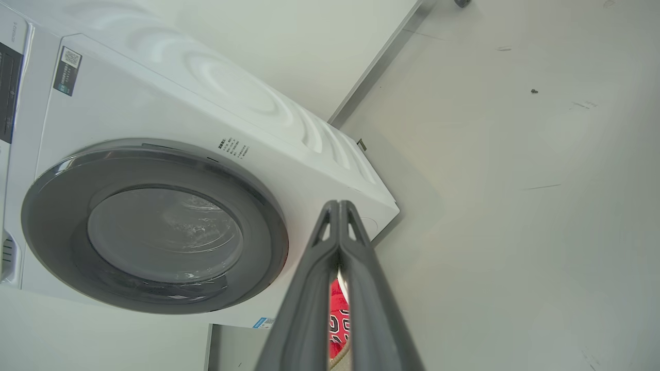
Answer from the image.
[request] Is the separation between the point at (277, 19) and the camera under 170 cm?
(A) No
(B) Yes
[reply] (B) Yes
